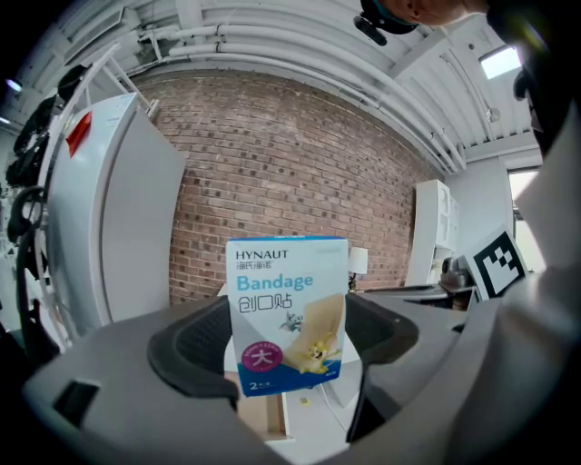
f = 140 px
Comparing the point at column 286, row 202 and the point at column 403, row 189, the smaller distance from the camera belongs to the point at column 286, row 202.
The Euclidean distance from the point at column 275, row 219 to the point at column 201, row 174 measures 57 cm.
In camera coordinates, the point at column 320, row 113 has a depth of 93 cm.
